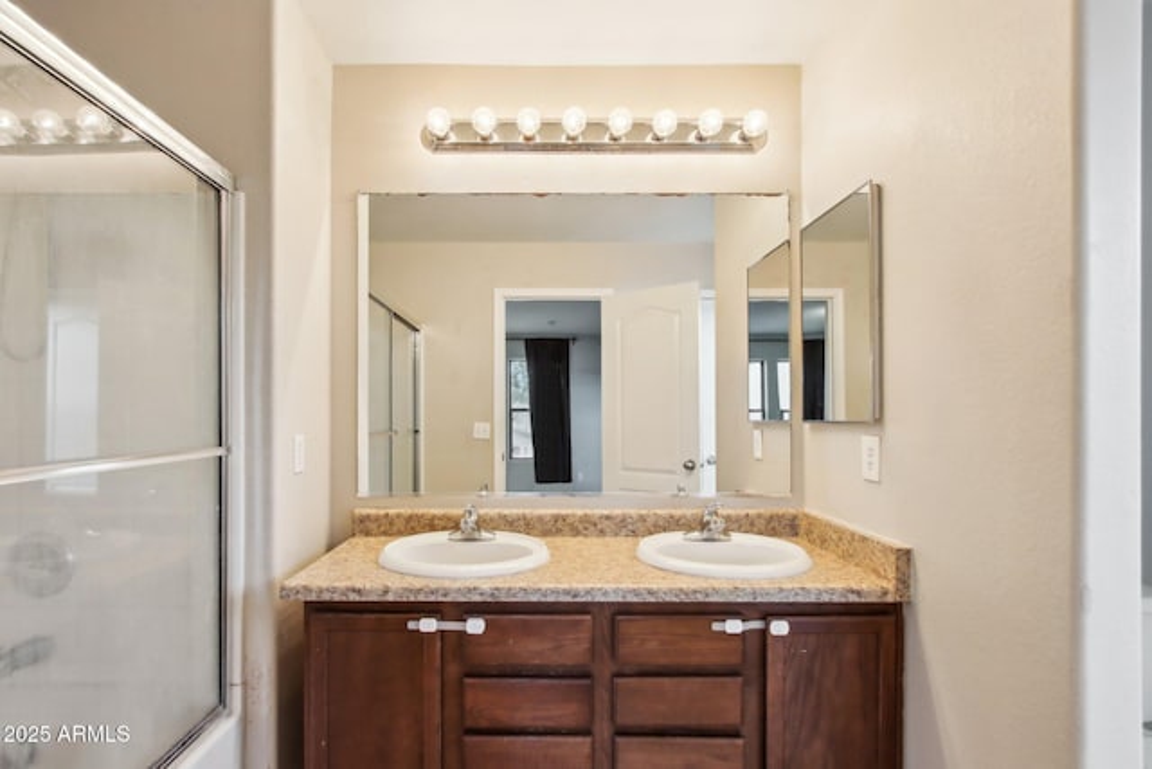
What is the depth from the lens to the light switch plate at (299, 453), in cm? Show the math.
Opposite edges: (299, 433), (299, 474)
True span across the line of sight ≈ 11.6 cm
Apparent span = 474 - 433 = 41 px
Focal length ≈ 580 px
Distance from the camera = focal length · true span / apparent span = 580 · 11.6 / 41 = 164.1 cm
